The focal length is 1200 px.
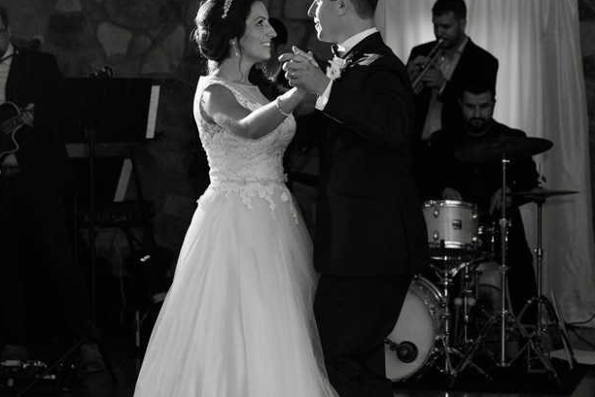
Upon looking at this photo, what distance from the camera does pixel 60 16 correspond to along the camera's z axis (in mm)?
8587

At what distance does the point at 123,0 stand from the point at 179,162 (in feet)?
3.94

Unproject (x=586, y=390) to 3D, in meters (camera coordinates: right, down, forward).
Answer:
(1.48, 0.98, 6.06)

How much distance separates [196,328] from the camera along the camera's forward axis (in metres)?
3.82

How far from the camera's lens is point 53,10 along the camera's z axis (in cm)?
860

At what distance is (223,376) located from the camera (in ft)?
12.3

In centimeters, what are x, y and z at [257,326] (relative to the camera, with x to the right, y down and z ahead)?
(-13, 40, 374)

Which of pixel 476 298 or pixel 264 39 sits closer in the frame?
pixel 264 39

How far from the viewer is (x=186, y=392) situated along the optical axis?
376 cm

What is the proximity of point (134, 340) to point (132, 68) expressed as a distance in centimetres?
201

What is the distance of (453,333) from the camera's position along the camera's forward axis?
271 inches

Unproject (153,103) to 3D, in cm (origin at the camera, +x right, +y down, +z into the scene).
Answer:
(-78, -52, 656)

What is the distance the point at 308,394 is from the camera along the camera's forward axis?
12.0 ft

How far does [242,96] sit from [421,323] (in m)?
2.46

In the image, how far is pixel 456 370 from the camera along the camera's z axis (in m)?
6.23

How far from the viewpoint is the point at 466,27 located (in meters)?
8.14

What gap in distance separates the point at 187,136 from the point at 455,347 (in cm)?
274

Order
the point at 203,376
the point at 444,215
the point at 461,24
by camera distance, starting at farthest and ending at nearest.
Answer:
the point at 461,24
the point at 444,215
the point at 203,376

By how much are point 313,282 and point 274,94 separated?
94cm

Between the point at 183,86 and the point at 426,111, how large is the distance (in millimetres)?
1942

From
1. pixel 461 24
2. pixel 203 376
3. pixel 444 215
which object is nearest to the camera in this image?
pixel 203 376

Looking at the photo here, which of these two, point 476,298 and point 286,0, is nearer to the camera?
point 476,298

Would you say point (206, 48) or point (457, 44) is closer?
point (206, 48)
